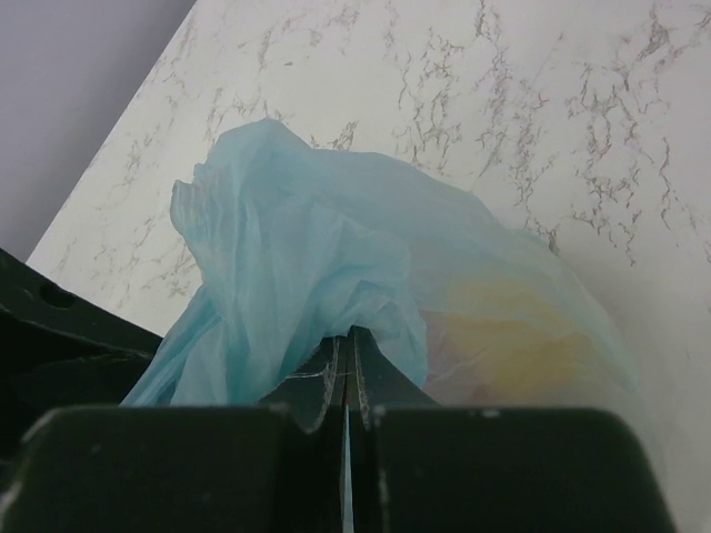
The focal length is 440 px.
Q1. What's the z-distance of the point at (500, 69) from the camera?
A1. 0.386 m

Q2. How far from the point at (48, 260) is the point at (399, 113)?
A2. 0.557 m

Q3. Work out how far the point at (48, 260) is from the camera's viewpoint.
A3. 0.635 m

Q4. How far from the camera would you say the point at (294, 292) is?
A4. 0.133 m

